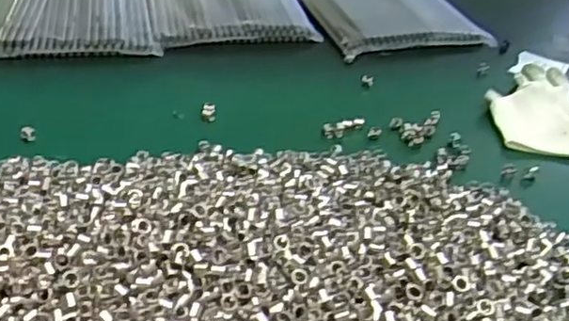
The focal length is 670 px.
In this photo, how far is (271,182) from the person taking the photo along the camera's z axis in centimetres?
51.5

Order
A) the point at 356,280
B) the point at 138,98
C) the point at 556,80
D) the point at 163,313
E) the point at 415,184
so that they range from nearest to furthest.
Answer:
the point at 163,313 → the point at 356,280 → the point at 415,184 → the point at 138,98 → the point at 556,80

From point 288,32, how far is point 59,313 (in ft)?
1.513

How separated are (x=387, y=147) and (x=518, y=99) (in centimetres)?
15.3

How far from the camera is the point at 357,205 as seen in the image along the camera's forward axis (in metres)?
0.519

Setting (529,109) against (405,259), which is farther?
(529,109)

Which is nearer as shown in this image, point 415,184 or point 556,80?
point 415,184

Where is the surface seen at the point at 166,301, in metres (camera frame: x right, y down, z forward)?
(-0.070, 0.084, 0.402)

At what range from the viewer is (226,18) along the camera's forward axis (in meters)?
0.764

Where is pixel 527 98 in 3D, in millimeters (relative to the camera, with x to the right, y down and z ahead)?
(237, -61, 665)

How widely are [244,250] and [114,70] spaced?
1.057ft

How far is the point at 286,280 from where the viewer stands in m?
0.423

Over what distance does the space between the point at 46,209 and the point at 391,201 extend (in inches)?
9.91

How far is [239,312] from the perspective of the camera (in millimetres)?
402

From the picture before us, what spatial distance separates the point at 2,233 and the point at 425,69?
48.2 cm

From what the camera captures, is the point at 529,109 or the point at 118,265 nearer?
the point at 118,265

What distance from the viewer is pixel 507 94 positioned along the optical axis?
67.1 centimetres

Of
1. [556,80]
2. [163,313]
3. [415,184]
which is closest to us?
[163,313]

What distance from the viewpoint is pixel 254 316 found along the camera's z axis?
0.400 metres

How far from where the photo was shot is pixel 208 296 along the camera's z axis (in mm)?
411

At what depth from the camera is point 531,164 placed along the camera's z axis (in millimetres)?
594

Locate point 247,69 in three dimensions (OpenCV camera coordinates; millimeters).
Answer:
(-39, -96, 706)

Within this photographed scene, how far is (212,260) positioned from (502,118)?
1.136 ft
